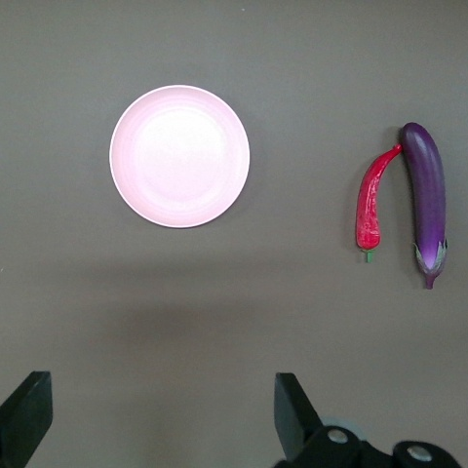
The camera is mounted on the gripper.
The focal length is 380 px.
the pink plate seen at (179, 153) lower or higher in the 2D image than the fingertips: higher
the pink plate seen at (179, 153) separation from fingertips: 425 mm
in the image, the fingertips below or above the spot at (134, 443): above
